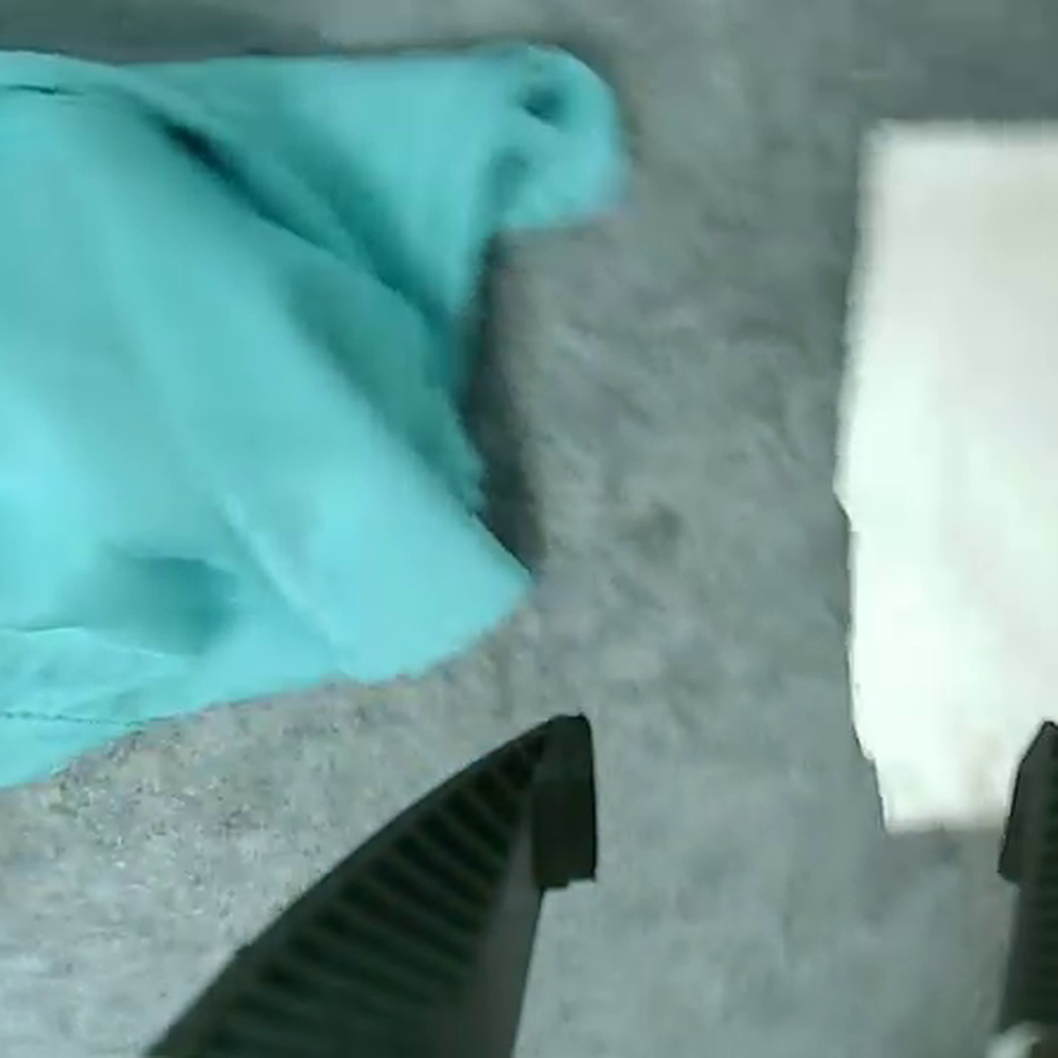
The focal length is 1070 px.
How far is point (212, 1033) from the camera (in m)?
0.081
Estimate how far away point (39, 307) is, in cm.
18.0
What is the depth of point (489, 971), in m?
0.097
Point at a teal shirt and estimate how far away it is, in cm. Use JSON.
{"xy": [167, 404], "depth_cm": 18.7}
